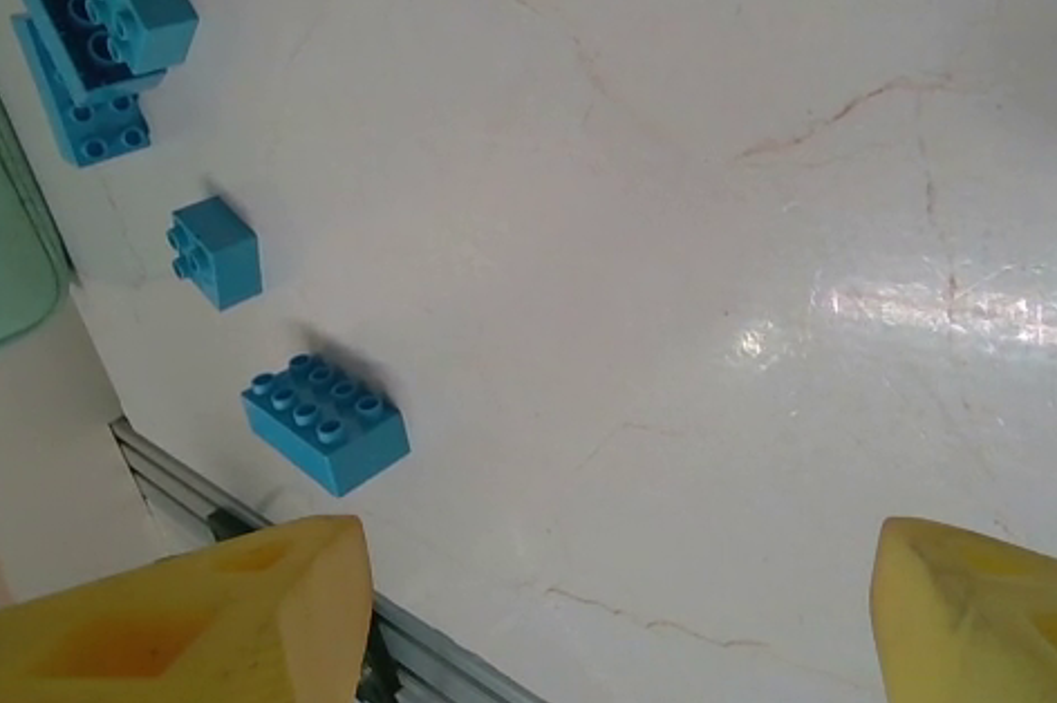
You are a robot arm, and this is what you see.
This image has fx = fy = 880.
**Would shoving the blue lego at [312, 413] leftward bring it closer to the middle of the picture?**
no

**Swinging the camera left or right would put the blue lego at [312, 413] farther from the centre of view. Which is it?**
right

